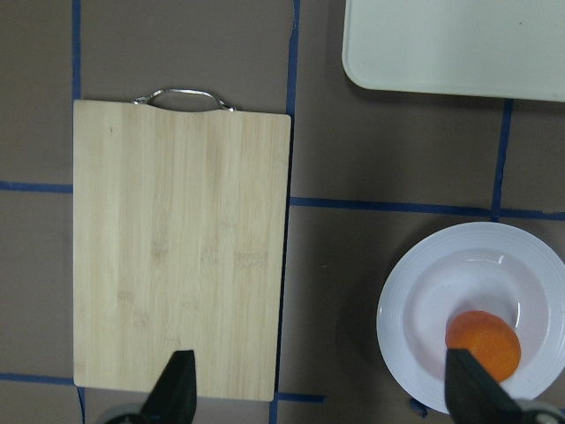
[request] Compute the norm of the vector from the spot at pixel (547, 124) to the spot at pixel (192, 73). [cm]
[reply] 40.2
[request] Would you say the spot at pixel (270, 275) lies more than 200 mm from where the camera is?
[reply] yes
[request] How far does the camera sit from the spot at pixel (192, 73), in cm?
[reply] 45.7
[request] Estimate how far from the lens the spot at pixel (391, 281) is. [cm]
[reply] 44.9
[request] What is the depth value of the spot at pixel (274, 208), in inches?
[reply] 18.5
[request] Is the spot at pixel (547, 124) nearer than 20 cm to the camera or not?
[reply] no
